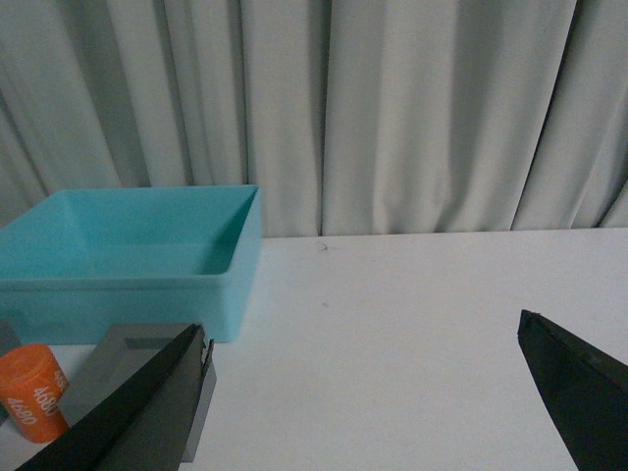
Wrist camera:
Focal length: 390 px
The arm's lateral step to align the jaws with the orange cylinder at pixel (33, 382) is 24.3 centimetres left.
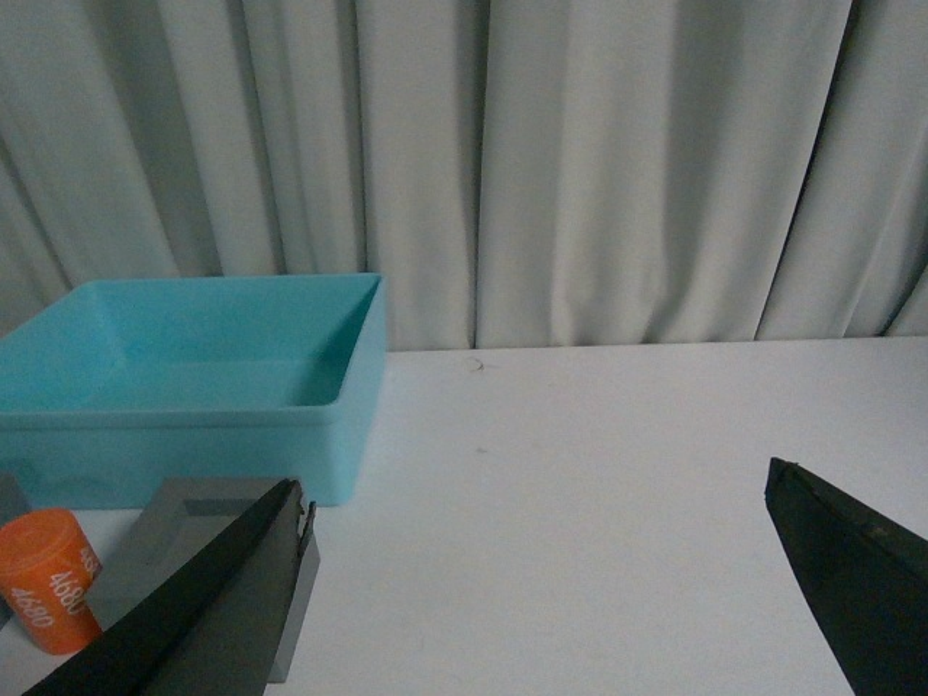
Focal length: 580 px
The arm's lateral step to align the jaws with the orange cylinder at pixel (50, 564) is 24.3 centimetres left.
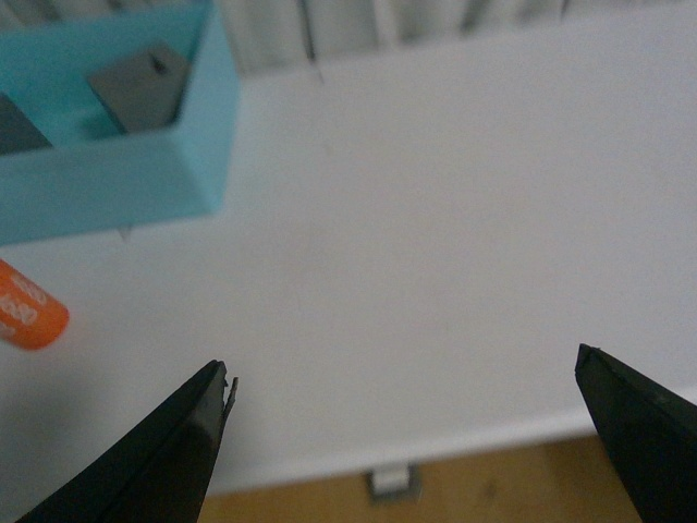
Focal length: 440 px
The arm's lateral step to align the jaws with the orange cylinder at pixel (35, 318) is 25.7 centimetres left.
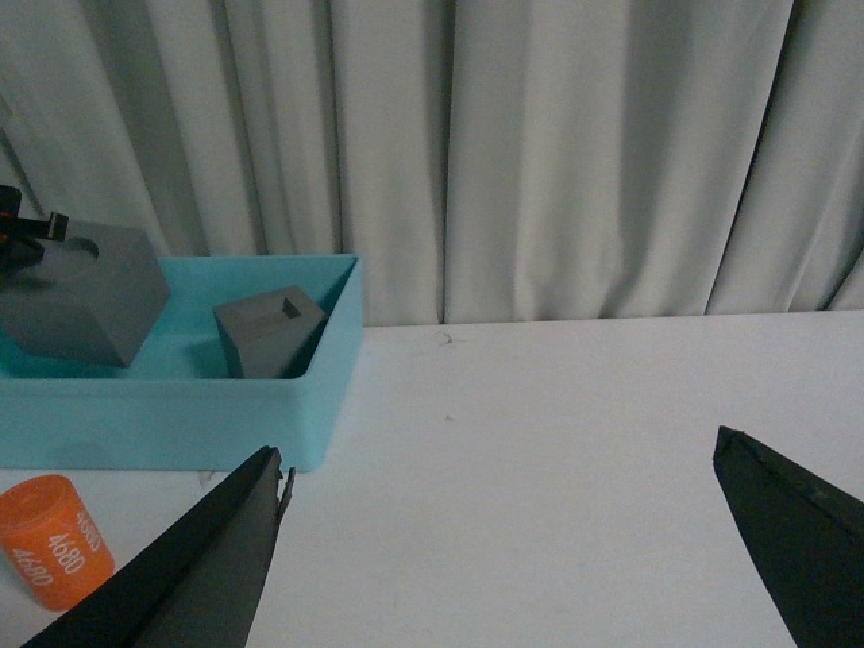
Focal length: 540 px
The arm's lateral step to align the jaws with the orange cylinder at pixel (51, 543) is 24.3 centimetres left.
